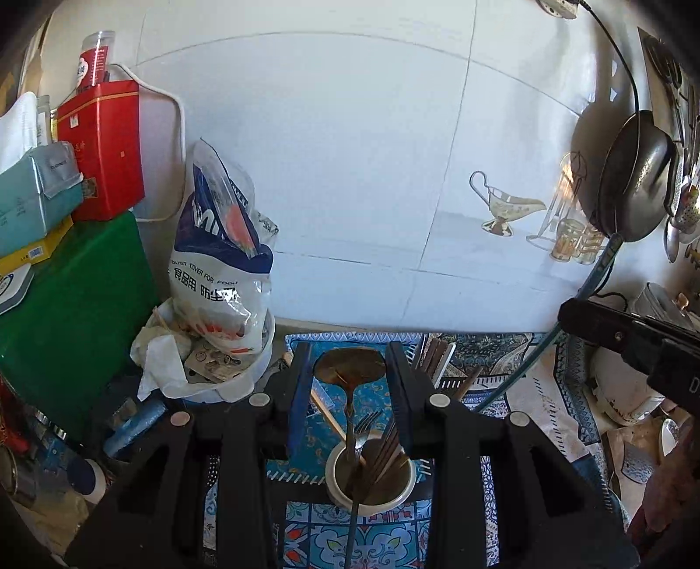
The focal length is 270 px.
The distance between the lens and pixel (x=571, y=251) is 33.6 cm.
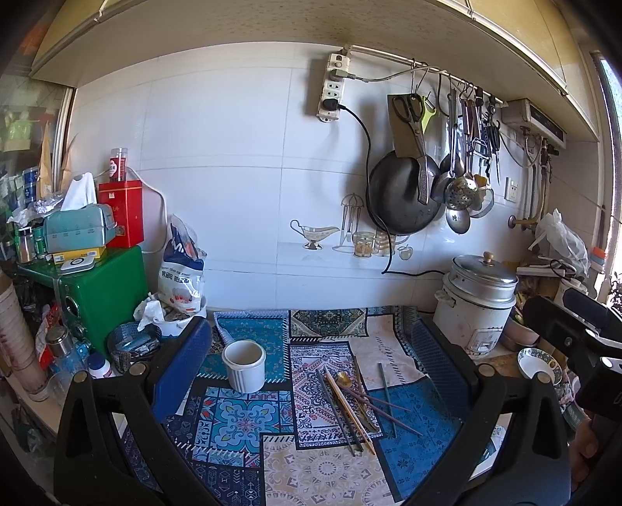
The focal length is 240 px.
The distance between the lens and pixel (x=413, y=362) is 56.7 cm.
